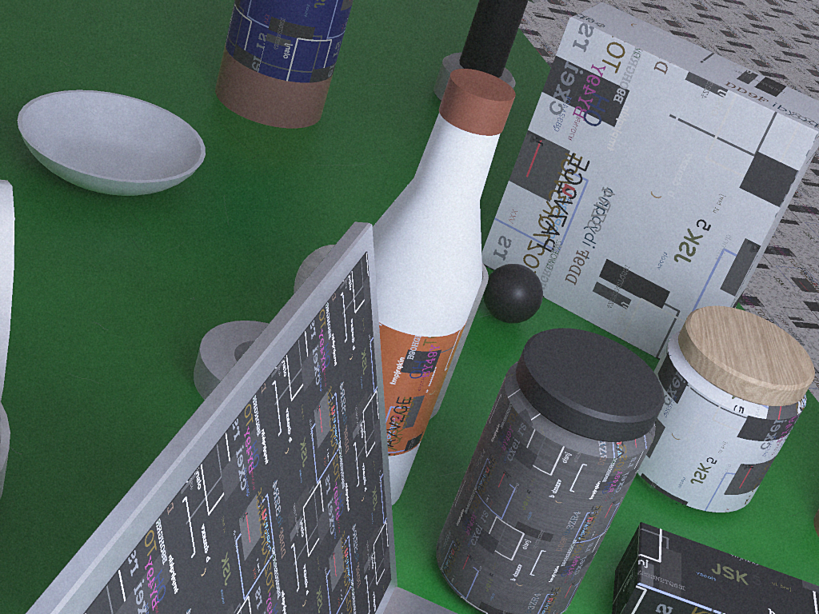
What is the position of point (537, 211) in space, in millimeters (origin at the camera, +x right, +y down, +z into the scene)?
(87, -65, 865)

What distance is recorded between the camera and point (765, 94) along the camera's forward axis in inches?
30.95

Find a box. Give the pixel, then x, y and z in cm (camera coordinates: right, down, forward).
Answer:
(649, 177), at (15.6, -8.4, 81.8)

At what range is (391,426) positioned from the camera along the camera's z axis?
61.8 centimetres

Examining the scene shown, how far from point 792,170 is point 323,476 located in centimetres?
42.0

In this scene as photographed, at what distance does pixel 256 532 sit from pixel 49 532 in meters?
0.194

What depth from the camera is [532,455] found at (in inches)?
22.06

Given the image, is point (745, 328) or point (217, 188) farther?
point (217, 188)

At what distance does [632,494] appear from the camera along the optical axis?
72.9 cm

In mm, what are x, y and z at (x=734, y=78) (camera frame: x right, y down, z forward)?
(205, -144, 795)

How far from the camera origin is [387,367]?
1.963 feet

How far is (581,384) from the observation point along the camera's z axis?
55.9 cm

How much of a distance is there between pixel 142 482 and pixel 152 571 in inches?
0.98

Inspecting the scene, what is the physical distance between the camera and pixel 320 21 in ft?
3.108

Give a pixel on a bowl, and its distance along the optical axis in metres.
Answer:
(110, 141), 0.885 metres

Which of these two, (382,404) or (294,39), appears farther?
(294,39)

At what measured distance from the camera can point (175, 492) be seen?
36.5 centimetres

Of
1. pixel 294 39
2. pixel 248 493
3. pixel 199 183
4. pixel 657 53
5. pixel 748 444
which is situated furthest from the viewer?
pixel 294 39

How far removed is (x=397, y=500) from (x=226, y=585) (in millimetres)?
267
